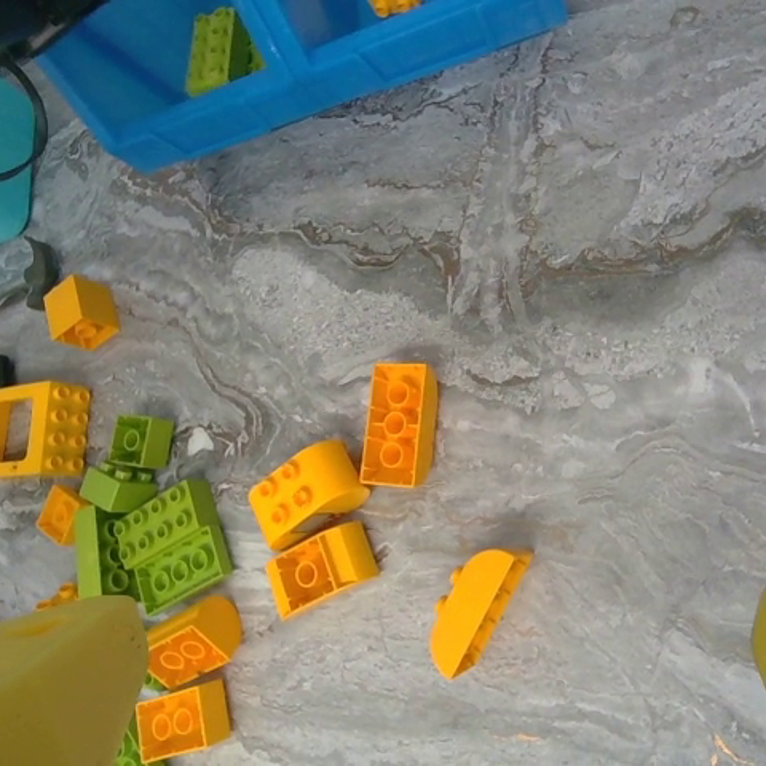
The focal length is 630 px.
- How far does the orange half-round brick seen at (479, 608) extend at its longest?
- 62mm.
